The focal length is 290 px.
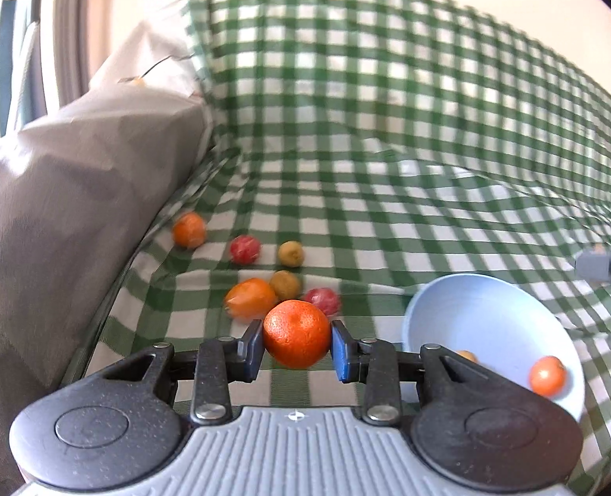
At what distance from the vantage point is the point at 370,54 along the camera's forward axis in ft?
1.53

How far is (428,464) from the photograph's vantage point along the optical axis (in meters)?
0.04

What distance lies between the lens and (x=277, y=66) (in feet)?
1.54

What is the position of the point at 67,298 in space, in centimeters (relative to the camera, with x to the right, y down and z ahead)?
(-17.5, 3.6, 16.0)

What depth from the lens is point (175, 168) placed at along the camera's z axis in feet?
1.11

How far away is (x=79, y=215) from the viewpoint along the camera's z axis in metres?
0.18

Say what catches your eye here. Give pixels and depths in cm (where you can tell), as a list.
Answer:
- grey cushion [71,198]: 16.8 cm
- small orange fruit [547,376]
- green checked cloth [385,198]: 43.2 cm
- light blue bowl [483,308]: 25.3 cm

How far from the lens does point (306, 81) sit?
0.48 metres

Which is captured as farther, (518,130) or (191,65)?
(518,130)

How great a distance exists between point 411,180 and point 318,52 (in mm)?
299

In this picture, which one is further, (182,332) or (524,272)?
(524,272)

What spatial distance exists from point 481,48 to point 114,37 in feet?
3.15

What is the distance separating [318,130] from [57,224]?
1.480 ft

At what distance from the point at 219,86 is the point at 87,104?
11.20 inches

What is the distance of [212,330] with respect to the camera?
21.9 cm

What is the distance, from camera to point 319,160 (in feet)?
1.62

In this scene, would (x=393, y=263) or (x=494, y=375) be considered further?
(x=393, y=263)

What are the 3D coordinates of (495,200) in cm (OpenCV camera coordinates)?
(34.8, -8.8, 44.8)
